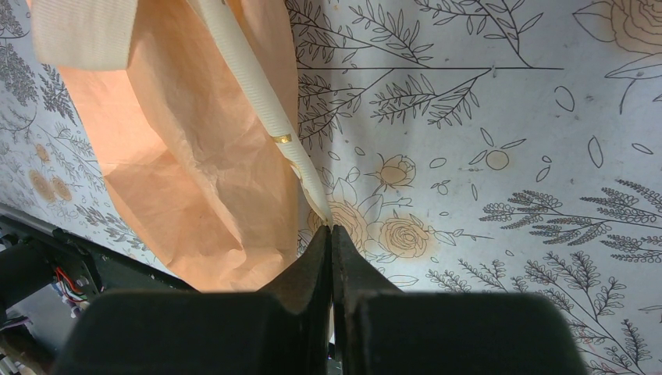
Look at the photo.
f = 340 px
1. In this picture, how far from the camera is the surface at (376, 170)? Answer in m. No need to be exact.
Its depth is about 0.18 m.
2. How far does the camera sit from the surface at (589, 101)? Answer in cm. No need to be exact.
Around 12 cm.
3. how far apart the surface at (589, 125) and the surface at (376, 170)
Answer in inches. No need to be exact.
Best guess: 4 in.
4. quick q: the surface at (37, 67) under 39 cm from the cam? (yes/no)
Yes
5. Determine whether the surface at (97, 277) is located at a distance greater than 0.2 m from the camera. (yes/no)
Yes
